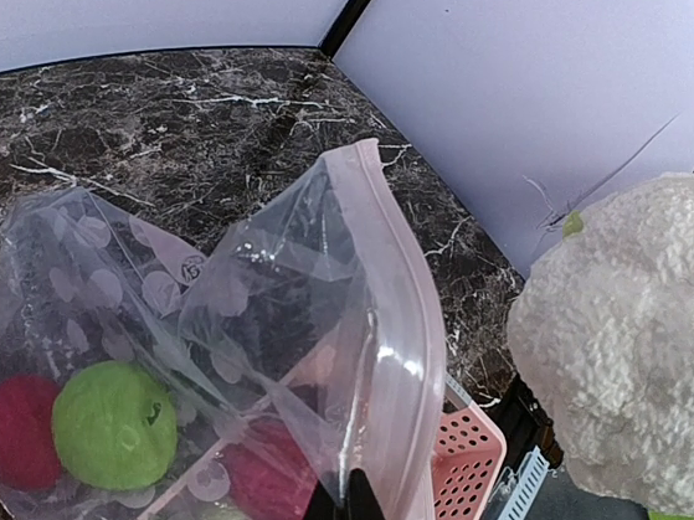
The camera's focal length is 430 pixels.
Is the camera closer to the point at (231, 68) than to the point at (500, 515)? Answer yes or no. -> no
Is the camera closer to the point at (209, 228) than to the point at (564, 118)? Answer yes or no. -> yes
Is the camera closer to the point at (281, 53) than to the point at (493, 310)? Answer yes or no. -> no
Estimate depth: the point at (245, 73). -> Roughly 63.5 cm.
